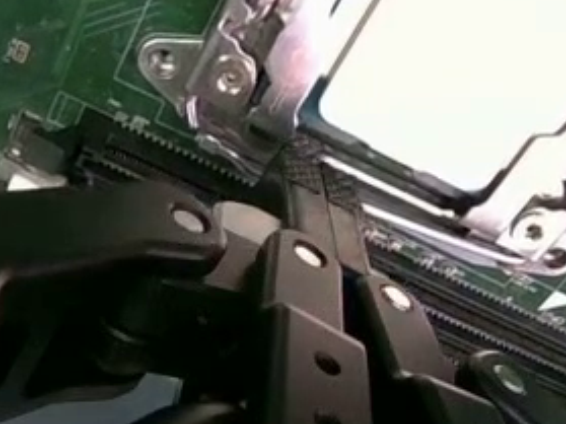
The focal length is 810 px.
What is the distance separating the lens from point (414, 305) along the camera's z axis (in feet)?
0.415

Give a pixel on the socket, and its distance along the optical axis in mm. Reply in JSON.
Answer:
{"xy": [485, 35], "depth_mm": 144}

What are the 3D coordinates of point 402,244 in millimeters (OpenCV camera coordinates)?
(26, 7, 176)

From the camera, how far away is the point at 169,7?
14.9 centimetres

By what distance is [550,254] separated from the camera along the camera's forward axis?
17.9 cm

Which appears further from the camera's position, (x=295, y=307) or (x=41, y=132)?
(x=41, y=132)

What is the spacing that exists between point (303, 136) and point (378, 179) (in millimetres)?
18

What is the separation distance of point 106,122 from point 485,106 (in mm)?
73

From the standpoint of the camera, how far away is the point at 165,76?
0.155 metres

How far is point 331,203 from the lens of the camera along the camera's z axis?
14.4 cm

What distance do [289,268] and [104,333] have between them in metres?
0.027

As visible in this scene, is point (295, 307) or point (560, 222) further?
point (560, 222)

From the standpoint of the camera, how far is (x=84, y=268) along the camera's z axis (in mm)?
94

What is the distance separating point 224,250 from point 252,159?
0.166 ft

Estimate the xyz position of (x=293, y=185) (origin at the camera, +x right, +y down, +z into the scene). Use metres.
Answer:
(0.002, -0.005, 0.144)

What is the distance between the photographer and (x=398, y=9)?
0.466 ft

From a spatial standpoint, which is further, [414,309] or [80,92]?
[80,92]

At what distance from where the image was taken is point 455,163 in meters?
0.158
